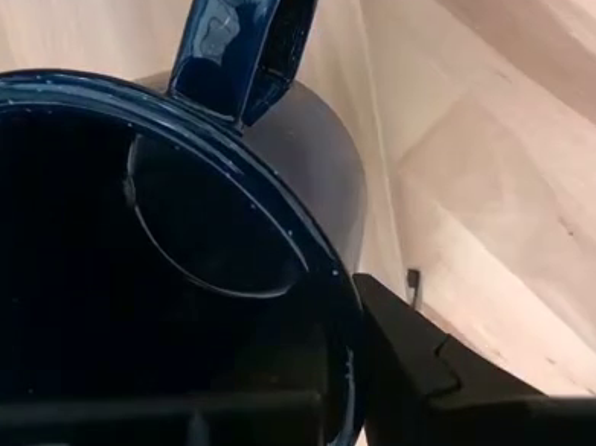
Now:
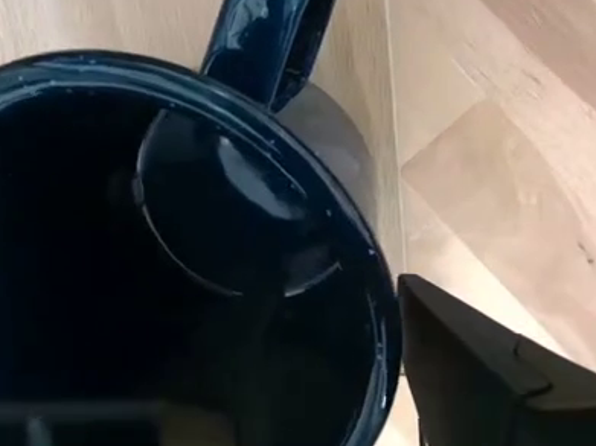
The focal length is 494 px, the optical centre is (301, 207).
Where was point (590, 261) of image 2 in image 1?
[571, 233]
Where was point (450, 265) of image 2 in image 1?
[446, 241]
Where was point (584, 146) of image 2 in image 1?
[553, 131]
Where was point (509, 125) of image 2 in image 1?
[487, 116]
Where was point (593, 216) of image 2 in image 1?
[569, 192]
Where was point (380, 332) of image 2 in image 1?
moved
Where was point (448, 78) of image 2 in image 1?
[431, 80]
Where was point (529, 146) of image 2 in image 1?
[506, 134]
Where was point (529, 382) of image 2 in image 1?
on the gripper
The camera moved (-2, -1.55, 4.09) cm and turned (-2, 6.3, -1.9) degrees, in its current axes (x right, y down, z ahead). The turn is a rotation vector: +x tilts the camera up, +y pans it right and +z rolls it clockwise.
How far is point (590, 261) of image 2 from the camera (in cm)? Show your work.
Match in image 1: (571, 233)
Lens distortion: small
Without the rotation = (571, 233) rotated by (2, -6.3, 1.9) degrees = (503, 222)
Parallax in x = 503 - 590 = -87 px
Pixels from centre = 503 - 301 = 202 px
Depth = (focal length * move right - pixels from centre * move ahead) / parallax = (494 * (-2) - 202 * 4.09) / (-87) = (-988 - 826.18) / (-87) = -1814.18 / (-87) = 20.9 cm
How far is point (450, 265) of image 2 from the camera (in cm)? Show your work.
Match in image 1: (446, 241)
Lens distortion: small
Without the rotation = (446, 241) rotated by (2, -6.3, 1.9) degrees = (388, 227)
Parallax in x = 388 - 450 = -62 px
Pixels from centre = 388 - 301 = 87 px
Depth = (focal length * move right - pixels from centre * move ahead) / parallax = (494 * (-2) - 87 * 4.09) / (-62) = (-988 - 355.83) / (-62) = -1343.83 / (-62) = 21.7 cm
